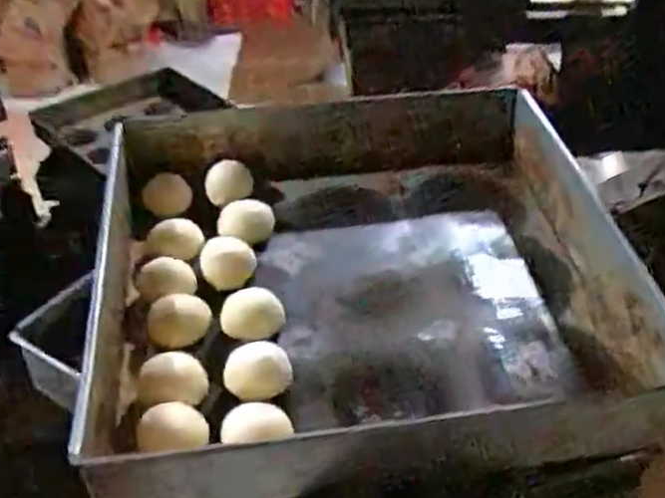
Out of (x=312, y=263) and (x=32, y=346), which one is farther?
(x=312, y=263)

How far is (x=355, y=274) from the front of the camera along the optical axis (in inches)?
27.03

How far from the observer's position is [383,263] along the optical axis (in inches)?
27.34

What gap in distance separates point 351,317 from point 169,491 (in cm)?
23.7

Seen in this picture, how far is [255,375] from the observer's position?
1.852 ft

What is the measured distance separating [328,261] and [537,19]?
1095 mm

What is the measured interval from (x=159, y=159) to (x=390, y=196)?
0.258m

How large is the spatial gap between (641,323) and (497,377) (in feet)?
0.416

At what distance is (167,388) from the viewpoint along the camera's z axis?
55.0 centimetres

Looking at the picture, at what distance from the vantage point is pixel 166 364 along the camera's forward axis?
1.823ft

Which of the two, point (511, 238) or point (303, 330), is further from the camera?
point (511, 238)

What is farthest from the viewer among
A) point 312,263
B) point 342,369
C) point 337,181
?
point 337,181

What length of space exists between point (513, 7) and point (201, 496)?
148.2 centimetres

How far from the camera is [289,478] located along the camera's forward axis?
475 millimetres

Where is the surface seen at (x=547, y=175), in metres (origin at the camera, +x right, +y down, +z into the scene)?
(0.213, -0.072, 0.753)

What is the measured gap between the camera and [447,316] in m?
0.636

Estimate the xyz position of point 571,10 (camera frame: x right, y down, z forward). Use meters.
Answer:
(0.481, -0.477, 1.554)

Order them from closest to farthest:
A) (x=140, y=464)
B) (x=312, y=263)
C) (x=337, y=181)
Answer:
(x=140, y=464) → (x=312, y=263) → (x=337, y=181)

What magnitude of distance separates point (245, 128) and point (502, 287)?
0.320 metres

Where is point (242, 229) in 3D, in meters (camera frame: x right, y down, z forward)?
(-0.082, -0.017, 0.704)

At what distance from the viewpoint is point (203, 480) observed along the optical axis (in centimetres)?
46.2

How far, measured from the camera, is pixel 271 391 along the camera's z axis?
572mm
